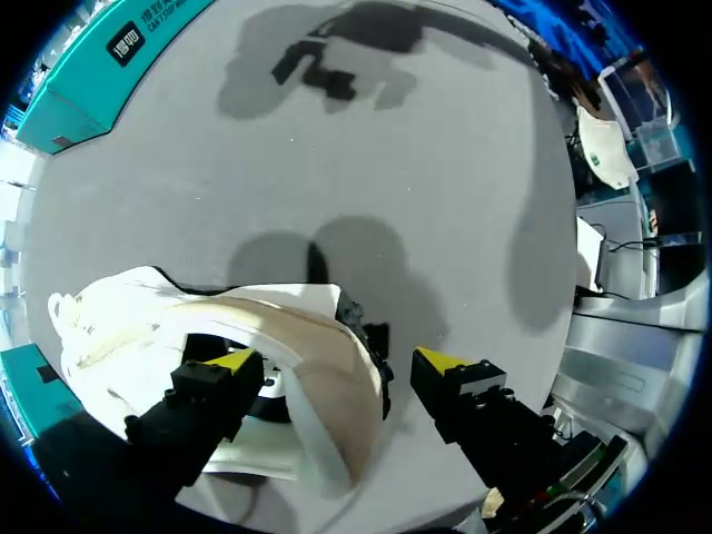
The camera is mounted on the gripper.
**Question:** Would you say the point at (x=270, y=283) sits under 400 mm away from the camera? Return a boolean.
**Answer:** True

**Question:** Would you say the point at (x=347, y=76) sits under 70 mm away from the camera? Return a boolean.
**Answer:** False

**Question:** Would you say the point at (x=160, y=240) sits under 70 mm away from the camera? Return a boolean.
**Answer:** False

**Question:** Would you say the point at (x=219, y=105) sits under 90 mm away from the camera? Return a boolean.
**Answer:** False

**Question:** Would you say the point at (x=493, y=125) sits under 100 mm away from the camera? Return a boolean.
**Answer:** False

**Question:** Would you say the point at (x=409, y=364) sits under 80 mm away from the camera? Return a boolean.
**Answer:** False

